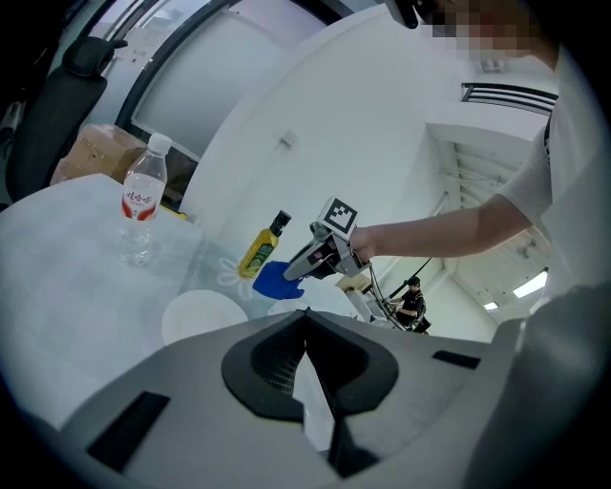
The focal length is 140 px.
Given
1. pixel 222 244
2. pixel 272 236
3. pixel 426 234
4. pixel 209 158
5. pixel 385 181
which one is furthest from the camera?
pixel 385 181

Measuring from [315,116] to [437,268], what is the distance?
16.644 ft

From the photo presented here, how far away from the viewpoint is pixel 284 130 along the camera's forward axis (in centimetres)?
74.5

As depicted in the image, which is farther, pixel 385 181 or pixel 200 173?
pixel 385 181

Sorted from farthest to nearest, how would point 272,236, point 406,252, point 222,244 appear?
point 222,244
point 272,236
point 406,252

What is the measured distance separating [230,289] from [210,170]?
0.798 meters

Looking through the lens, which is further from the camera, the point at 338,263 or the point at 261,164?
the point at 261,164

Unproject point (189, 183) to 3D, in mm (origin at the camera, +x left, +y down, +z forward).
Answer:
(714, -363, 720)

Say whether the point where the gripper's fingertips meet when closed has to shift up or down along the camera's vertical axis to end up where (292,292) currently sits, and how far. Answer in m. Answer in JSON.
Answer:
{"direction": "down", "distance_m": 0.051}

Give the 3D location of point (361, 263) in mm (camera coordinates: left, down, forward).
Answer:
(-114, 42, 274)

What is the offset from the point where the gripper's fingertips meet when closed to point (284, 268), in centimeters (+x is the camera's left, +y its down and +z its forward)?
(4.8, 0.0, 16.9)

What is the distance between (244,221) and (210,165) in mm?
427

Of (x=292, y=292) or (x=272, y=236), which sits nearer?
(x=292, y=292)

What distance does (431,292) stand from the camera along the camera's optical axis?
3.625m

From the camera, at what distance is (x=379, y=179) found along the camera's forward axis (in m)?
1.110

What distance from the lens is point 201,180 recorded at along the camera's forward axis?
740mm

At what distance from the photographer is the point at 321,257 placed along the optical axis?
0.258 m

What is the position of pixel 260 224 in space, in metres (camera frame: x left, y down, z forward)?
(0.322, -0.125, 1.021)

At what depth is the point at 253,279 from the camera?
384 mm

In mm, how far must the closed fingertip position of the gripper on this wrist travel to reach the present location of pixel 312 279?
548

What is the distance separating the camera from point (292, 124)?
737mm

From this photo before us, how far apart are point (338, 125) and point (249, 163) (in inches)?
25.38

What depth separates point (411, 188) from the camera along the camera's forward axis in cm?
128.5

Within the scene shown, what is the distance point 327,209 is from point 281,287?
0.172 m

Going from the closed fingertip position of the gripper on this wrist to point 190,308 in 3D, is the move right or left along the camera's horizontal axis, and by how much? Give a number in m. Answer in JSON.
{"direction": "left", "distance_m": 0.198}

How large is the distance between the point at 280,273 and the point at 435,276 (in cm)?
564.2

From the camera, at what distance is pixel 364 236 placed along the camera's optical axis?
0.270m
